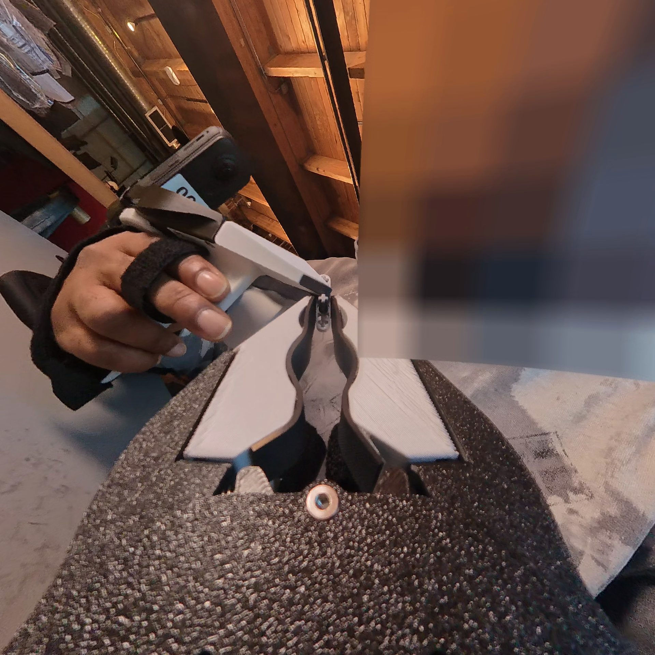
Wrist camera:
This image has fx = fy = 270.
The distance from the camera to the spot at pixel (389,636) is four centimetres.
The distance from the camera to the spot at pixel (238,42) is three hundred five centimetres.
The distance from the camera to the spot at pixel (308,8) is two hundred thirty-four centimetres.
